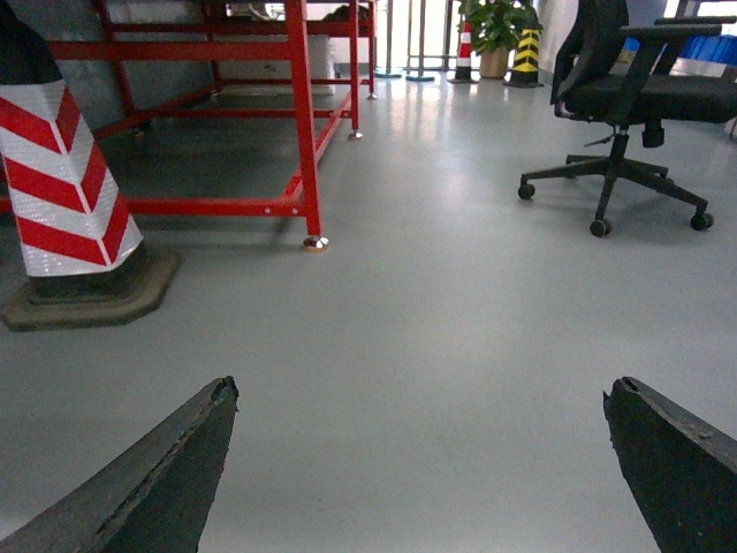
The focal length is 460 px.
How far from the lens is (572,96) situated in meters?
1.57

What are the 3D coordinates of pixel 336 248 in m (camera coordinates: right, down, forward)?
(-0.125, -0.121, 1.465)

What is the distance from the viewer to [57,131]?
0.98 metres

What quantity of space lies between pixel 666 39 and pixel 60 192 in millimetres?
1633

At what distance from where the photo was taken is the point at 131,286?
117.3cm

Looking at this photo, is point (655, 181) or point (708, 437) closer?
point (708, 437)

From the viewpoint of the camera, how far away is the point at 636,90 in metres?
1.39

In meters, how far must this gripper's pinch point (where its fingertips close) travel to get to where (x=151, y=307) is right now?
1.19

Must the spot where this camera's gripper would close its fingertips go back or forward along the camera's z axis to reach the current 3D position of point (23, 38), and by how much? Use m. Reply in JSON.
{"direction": "forward", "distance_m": 0.820}

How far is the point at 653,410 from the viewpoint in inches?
3.31

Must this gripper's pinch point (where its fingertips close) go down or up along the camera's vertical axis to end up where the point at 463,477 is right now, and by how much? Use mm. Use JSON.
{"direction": "down", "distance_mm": 294}

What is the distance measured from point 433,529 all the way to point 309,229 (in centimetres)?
95.4

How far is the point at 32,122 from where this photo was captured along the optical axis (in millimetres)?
965

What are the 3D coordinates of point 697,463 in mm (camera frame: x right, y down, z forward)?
(53, 29, 75)

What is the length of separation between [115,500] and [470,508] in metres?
0.75

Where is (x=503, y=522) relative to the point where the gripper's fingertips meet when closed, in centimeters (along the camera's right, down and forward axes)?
(18.5, 33.6, 59.6)

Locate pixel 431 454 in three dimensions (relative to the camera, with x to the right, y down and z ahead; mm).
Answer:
(95, 292, 798)

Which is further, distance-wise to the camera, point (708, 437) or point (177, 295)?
point (177, 295)

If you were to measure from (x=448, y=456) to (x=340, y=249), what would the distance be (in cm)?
81.5

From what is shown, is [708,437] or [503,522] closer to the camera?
[708,437]

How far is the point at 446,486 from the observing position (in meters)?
0.75

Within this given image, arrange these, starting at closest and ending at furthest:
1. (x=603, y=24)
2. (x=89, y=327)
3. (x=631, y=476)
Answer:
(x=631, y=476), (x=89, y=327), (x=603, y=24)

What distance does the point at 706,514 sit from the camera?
0.07m

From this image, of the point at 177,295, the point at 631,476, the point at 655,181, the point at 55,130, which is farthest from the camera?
the point at 655,181

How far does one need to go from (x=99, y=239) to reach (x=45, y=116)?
276mm

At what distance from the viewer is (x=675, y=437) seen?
82 mm

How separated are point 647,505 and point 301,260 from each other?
1332 mm
